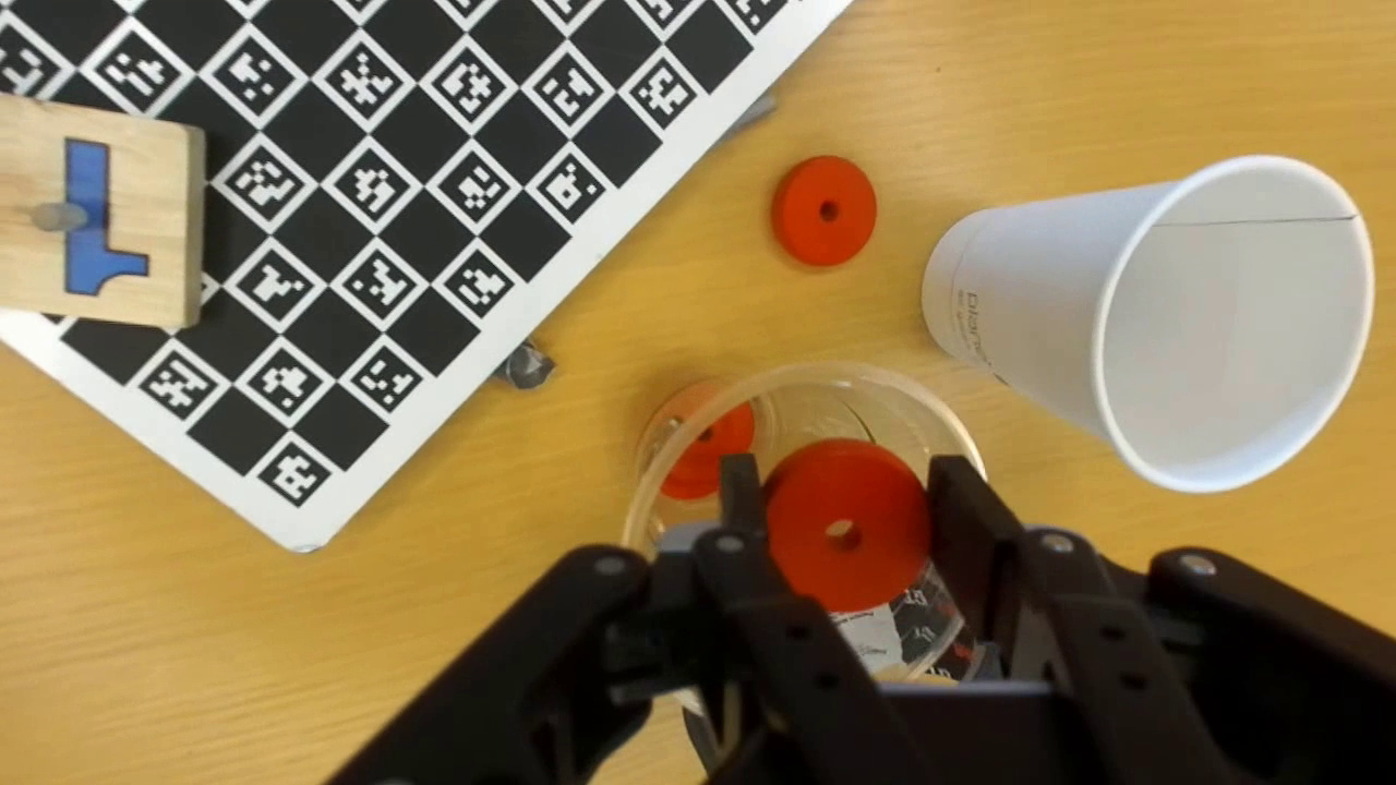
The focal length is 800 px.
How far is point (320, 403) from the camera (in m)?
0.238
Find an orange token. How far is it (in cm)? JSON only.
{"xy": [826, 197], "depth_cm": 27.2}
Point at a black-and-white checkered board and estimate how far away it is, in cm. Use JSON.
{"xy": [453, 137], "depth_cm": 23.2}
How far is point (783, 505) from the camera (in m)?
0.168
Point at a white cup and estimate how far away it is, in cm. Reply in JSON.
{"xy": [1160, 303], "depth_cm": 26.9}
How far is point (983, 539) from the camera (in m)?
0.137
